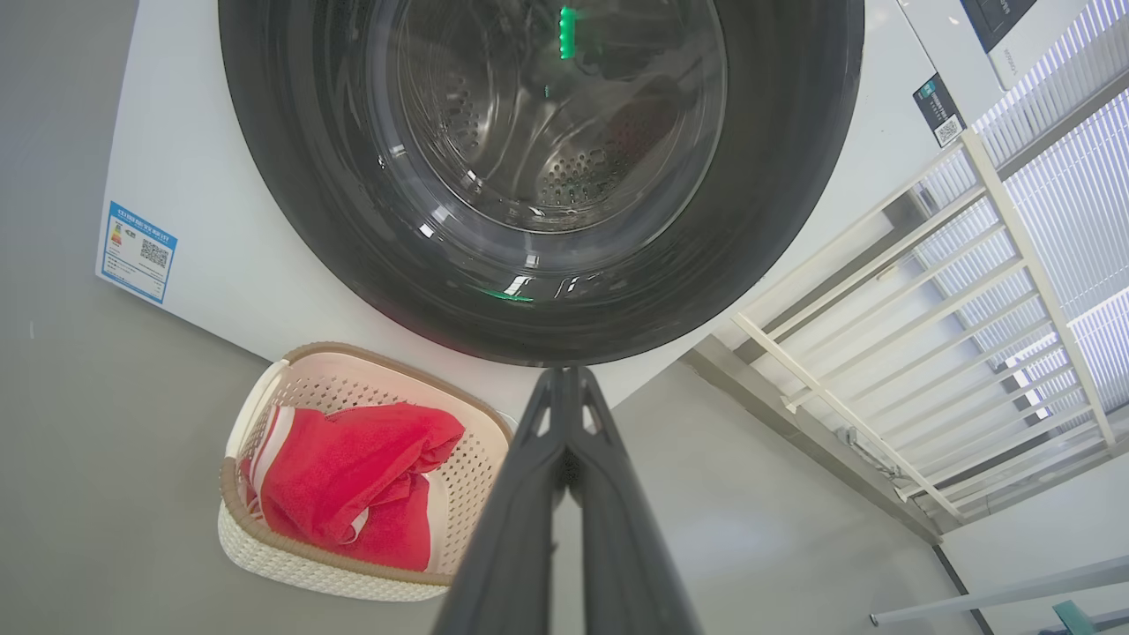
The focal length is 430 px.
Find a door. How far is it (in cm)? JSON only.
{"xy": [794, 176], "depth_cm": 36.1}
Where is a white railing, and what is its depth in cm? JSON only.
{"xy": [926, 353], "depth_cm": 178.1}
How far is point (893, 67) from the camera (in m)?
0.350
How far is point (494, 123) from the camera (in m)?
0.422
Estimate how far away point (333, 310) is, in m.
0.498
